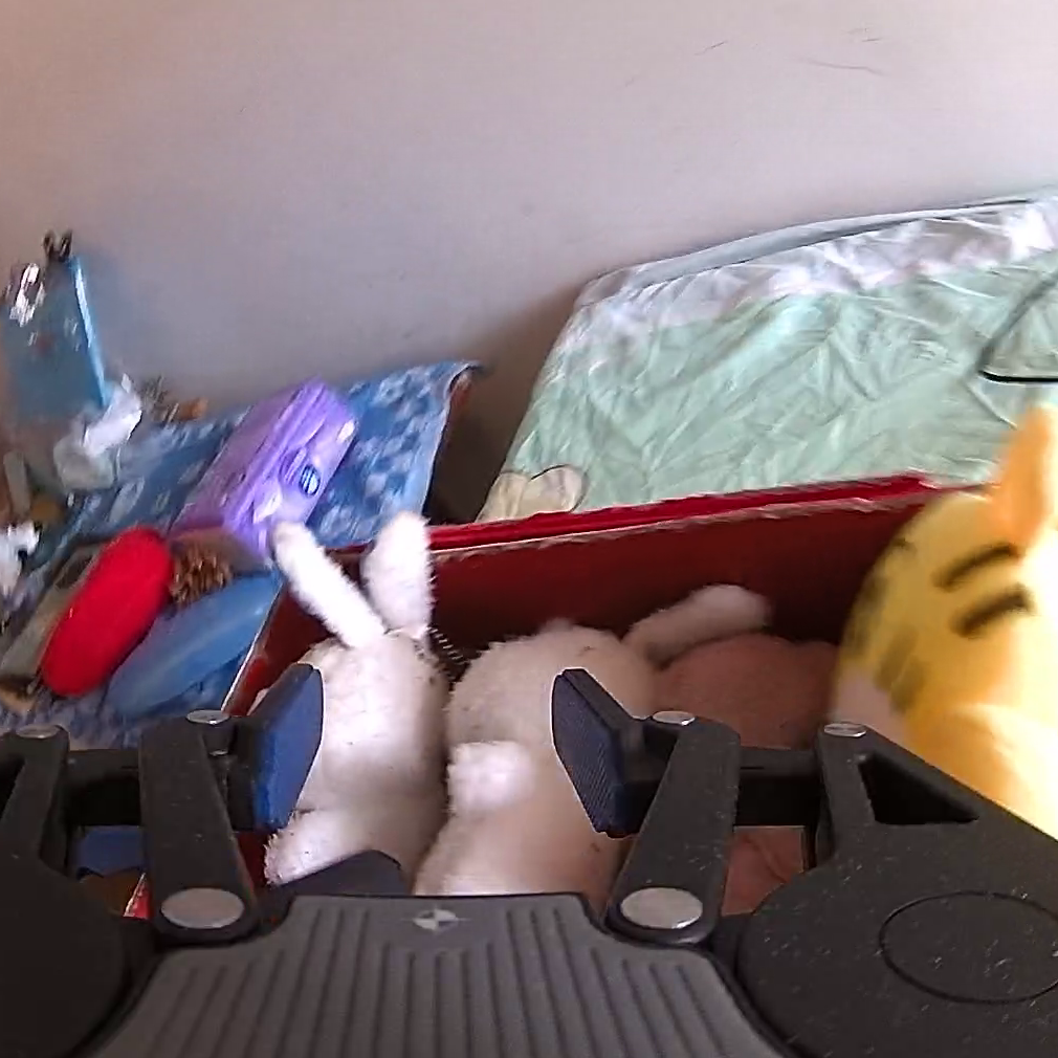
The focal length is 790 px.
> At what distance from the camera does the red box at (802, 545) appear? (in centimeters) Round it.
21
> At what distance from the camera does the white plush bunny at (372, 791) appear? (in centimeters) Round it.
23
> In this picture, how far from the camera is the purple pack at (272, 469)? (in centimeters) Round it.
57
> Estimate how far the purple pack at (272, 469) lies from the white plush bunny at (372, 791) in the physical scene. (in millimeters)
370
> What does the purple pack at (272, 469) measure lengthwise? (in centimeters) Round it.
16
